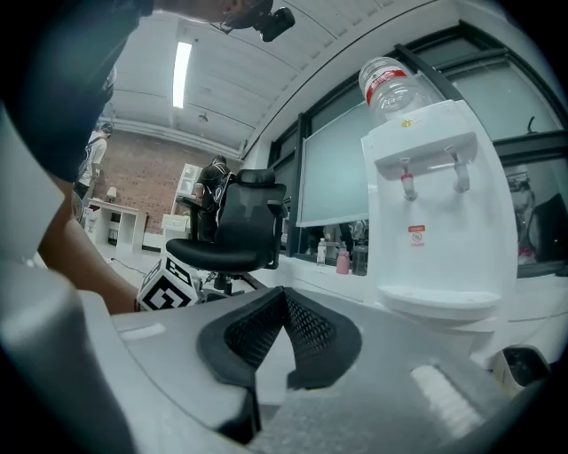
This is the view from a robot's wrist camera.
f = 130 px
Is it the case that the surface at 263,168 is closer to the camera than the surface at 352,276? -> No
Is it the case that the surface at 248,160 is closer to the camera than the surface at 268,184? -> No
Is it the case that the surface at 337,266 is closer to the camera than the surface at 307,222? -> Yes
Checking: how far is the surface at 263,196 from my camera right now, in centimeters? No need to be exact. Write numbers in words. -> One hundred six centimetres
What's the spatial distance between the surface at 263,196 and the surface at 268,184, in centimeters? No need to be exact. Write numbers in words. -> Twelve centimetres
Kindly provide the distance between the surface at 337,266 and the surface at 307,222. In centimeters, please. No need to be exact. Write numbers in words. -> Seventy-three centimetres
